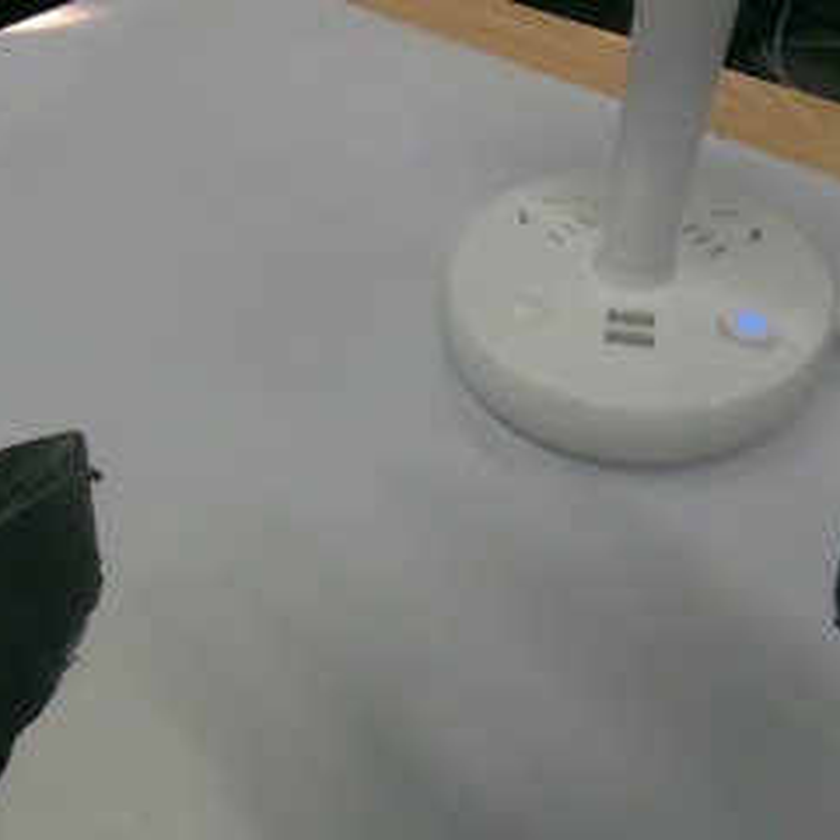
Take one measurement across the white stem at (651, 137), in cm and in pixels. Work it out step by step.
True size: about 2.0 cm
Edges: (620, 131), (699, 147)
Size in pixels = sqrt((699 - 620)^2 + (147 - 131)^2) = 81 px
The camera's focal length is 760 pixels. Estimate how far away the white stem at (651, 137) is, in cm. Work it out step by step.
Depth = focal length * true size / size in pixels = 760 * 2.0 / 81 = 18.8 cm
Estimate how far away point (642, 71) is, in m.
0.184
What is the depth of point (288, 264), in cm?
29.7
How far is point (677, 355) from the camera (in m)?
0.211
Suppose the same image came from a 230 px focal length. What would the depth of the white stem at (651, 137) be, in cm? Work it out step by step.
Depth = focal length * true size / size in pixels = 230 * 2.0 / 81 = 5.7 cm
